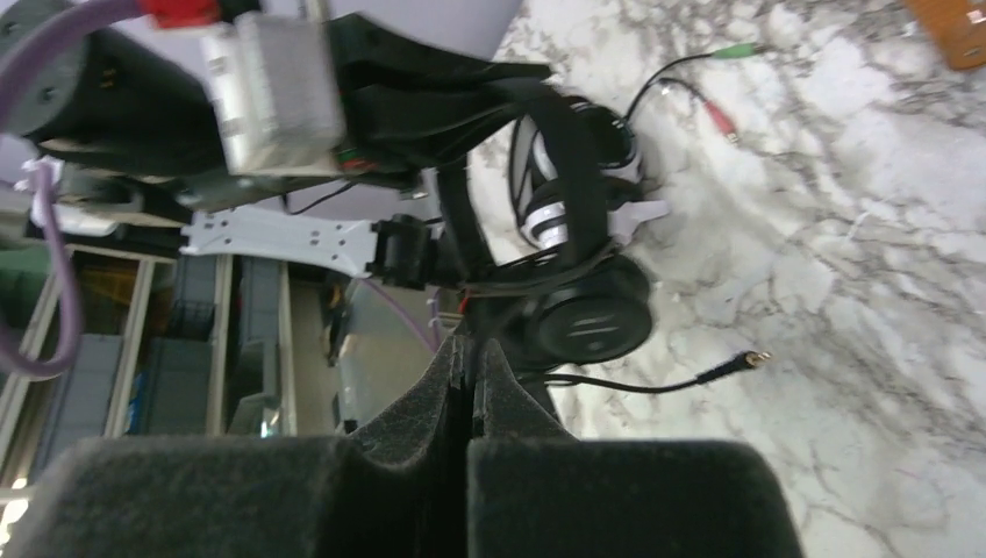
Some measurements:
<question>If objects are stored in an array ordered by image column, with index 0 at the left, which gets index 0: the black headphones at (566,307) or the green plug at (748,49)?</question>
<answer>the black headphones</answer>
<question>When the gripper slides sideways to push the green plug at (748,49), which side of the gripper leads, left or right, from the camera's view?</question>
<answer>right</answer>
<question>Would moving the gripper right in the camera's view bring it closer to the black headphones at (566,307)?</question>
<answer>yes</answer>
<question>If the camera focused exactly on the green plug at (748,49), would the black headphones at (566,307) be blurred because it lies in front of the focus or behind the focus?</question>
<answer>in front of the focus</answer>
